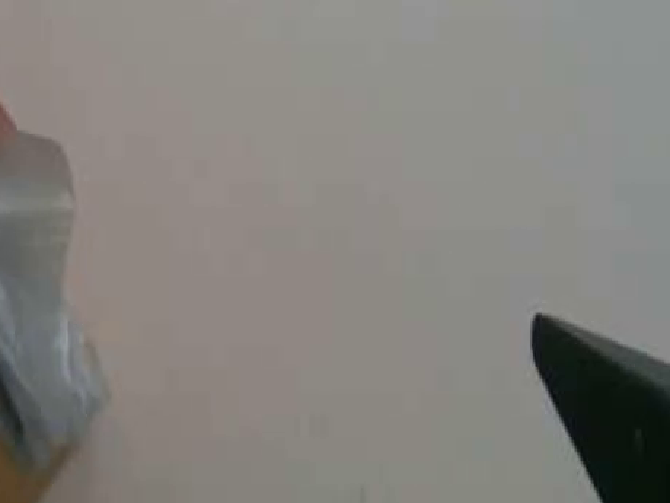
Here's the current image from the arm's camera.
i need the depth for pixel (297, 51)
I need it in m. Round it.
0.60 m

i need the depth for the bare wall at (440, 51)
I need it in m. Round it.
0.60 m

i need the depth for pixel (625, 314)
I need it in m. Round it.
0.54 m

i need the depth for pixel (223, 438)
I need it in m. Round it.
0.52 m

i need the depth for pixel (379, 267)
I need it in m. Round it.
0.55 m

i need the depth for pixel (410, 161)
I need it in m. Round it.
0.57 m

